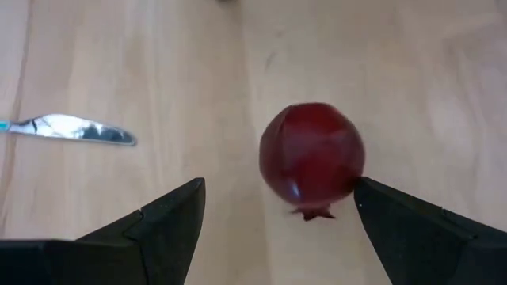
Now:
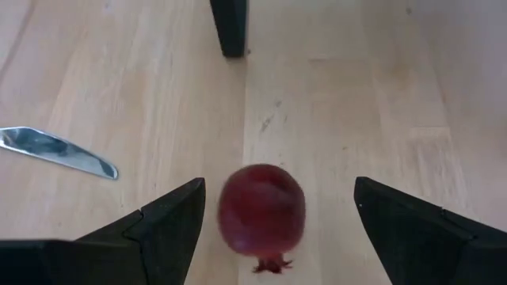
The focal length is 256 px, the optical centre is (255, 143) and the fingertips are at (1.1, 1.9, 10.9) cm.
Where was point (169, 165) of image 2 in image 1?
[180, 123]
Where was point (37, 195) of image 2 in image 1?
[73, 170]
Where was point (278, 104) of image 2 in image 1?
[279, 37]
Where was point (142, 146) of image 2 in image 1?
[152, 109]
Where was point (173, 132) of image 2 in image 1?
[177, 90]
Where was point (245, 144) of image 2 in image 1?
[251, 86]
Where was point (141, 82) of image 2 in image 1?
[140, 49]
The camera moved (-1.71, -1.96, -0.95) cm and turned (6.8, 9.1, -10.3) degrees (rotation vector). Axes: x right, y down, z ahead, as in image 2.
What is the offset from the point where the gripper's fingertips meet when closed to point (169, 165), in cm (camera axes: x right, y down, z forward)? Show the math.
In image 1: (180, 123)
Lens distortion: small
With the camera's turn undone = (180, 123) rotated by (-6.8, -9.1, 10.3) degrees = (136, 135)
Shift in x = 136 − 169 = -33 px
Pixels from centre = 136 − 255 = -119 px
Depth = (focal length × move right − pixels from centre × move ahead) ÷ shift = (256 × (-1.71) − (-119) × (-0.95)) ÷ (-33) = (-437.76 − 113.05) ÷ (-33) = -550.81 ÷ (-33) = 16.7 cm
Right of the camera = (x − centre x) × depth ÷ focal length = (169 − 255) × 16.7 ÷ 256 = -5.6 cm
Down from the camera = (y − centre y) × depth ÷ focal length = (165 − 143) × 16.7 ÷ 256 = 1.4 cm
Offset = (right, down, depth) − fingertips = (-5.6, 1.4, 16.7) − (1.1, 1.9, 10.9) = (-6.7, -0.5, 5.8) cm
Between the fingers? no
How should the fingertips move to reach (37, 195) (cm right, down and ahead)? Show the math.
In image 1: (73, 170)
Lens distortion: small
With the camera's turn undone = (73, 170) rotated by (-6.8, -9.1, 10.3) degrees = (-5, 165)
Shift in x = -5 − 37 = -42 px
Pixels from centre = -5 − 255 = -260 px
Depth = (focal length × move right − pixels from centre × move ahead) ÷ shift = (256 × (-1.71) − (-260) × (-0.95)) ÷ (-42) = (-437.76 − 247) ÷ (-42) = -684.76 ÷ (-42) = 16.3 cm
Right of the camera ≈ -14.1 cm
Down from the camera ≈ 3.3 cm
Offset = (right, down, depth) − fingertips = (-14.1, 3.3, 16.3) − (1.1, 1.9, 10.9) = (-15.2, 1.4, 5.4) cm
Between the fingers? no
